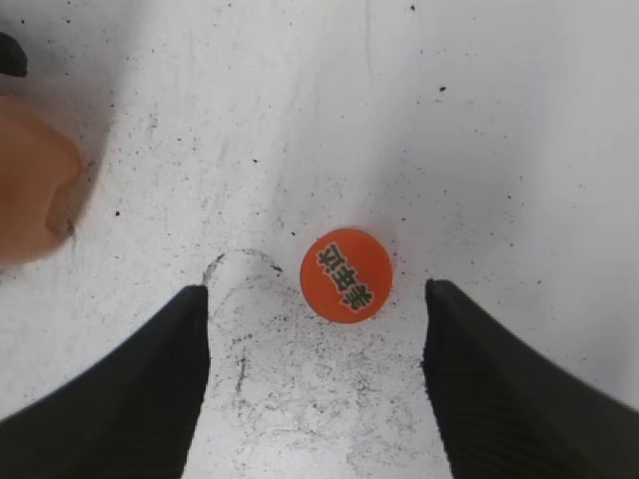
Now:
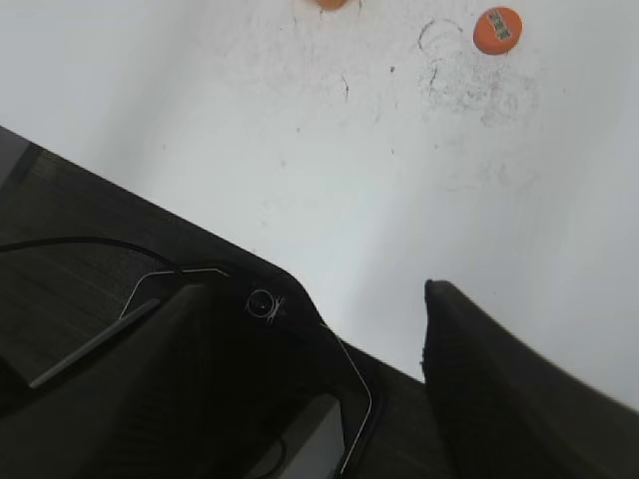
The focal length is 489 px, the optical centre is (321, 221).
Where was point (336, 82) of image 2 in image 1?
hidden
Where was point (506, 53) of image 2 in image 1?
[372, 316]
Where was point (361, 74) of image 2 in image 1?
hidden
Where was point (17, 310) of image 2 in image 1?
out of view
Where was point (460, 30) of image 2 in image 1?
[277, 269]
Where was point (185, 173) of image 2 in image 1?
out of view
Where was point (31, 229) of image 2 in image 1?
out of view
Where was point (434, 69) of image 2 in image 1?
[241, 358]
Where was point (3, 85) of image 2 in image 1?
out of view
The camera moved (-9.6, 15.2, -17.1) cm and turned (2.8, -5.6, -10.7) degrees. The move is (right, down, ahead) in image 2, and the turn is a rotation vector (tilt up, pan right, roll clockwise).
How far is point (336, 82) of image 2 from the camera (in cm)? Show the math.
In image 1: hidden, so can't triangulate
Depth ~ 34.6 cm
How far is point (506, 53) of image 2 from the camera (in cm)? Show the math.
In image 1: (372, 316)
Lens distortion: small
With the camera's turn undone = (372, 316) rotated by (-2.8, 5.6, 10.7) degrees = (400, 355)
Parallax in y = 355 - 53 = 302 px
Pixels from centre = 355 - 221 = 134 px
Depth = (focal length * move down - pixels from centre * move ahead) / parallax = (489 * 15.2 - 134 * (-17.1)) / 302 = (7432.8 - (-2291.4)) / 302 = 9724.2 / 302 = 32.2 cm
